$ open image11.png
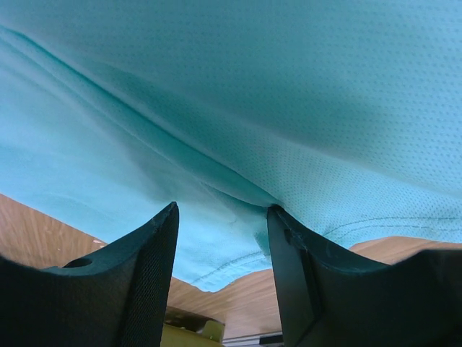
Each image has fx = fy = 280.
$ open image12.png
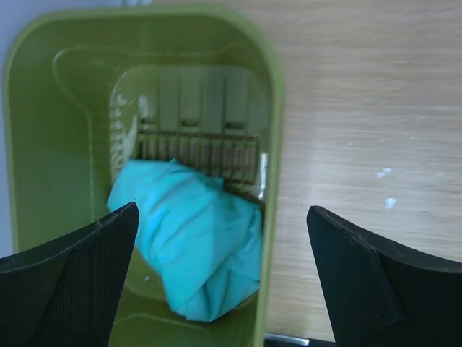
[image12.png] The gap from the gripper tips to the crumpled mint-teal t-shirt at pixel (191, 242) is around 0.225 meters.
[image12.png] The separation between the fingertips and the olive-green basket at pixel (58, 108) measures 0.282 meters.
